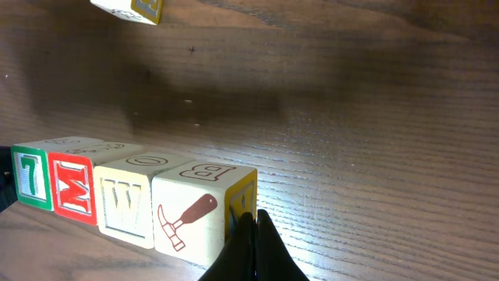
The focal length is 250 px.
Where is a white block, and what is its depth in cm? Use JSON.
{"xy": [201, 190], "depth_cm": 8.5}
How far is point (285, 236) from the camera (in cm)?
17.1
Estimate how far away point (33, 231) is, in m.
0.23
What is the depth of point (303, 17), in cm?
15.5
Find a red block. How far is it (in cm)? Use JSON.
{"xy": [70, 167], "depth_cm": 11.0}
